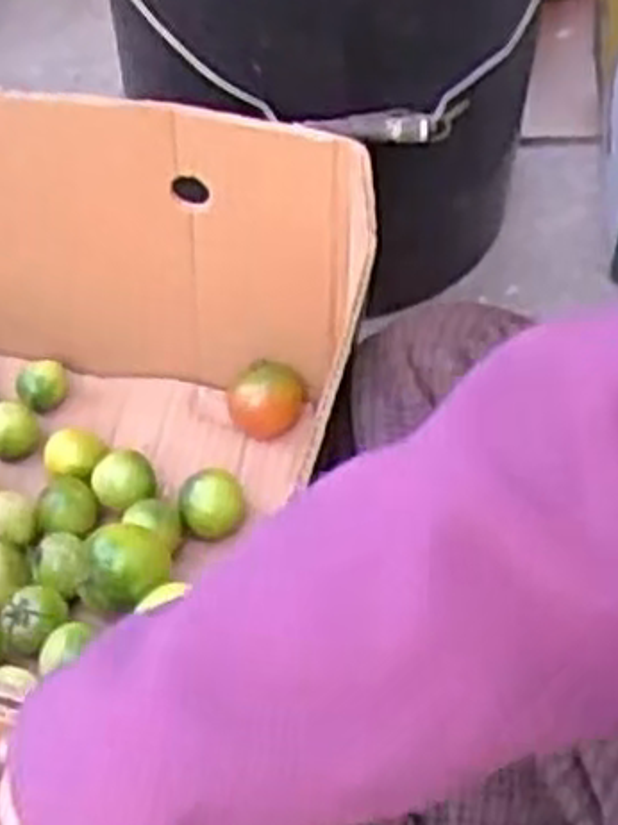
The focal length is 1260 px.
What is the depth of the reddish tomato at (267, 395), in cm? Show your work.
Edges: (267, 359), (267, 441)
Physical size ≈ 4.8 cm
Size in the image = 441 − 359 = 82 px
Depth = focal length × physical size ÷ size in the image = 1260 × 4.8 ÷ 82 = 73.8 cm
